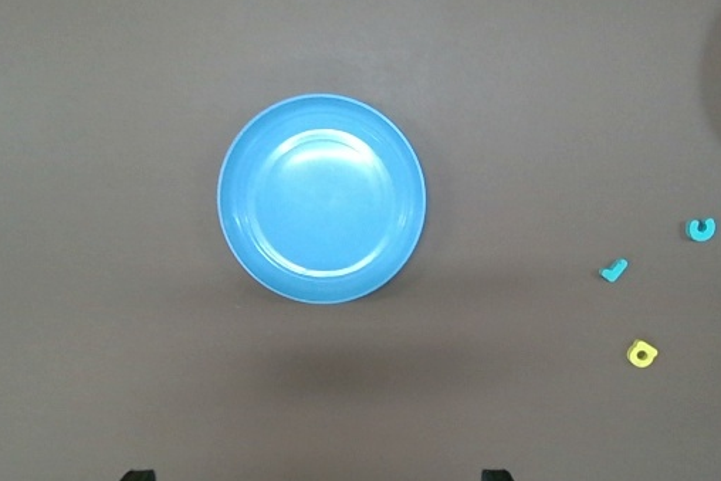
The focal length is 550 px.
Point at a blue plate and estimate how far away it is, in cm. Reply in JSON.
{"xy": [320, 183], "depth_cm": 53.1}
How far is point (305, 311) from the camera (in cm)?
56.2
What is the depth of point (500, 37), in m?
0.509
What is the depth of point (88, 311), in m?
0.568
